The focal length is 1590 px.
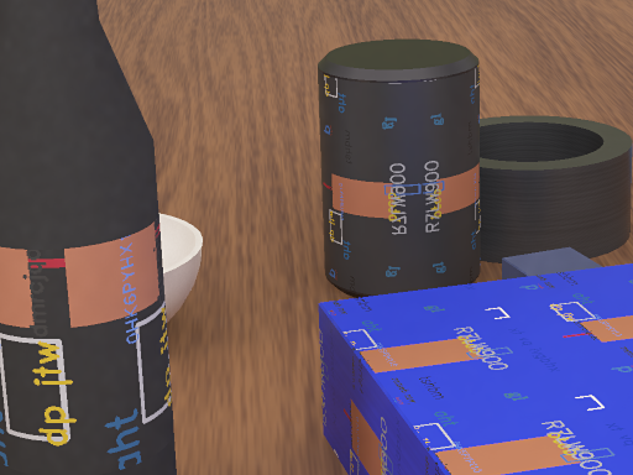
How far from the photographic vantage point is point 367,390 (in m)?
0.534

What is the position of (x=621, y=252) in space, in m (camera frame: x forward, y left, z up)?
(0.792, -0.150, -0.008)

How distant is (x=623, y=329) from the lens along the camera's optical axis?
55.6 centimetres

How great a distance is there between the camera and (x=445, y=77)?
70.4 centimetres

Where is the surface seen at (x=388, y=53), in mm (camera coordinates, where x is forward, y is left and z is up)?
(733, -33, 84)

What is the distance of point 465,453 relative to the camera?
1.543 ft

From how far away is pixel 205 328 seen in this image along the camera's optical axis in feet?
2.349

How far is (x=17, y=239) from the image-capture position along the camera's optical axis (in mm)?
471

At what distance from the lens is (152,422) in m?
0.504

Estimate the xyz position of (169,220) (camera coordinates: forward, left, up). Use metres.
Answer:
(0.729, 0.067, 0.008)

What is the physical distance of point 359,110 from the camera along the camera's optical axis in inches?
27.90

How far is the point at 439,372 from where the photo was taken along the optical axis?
526 mm
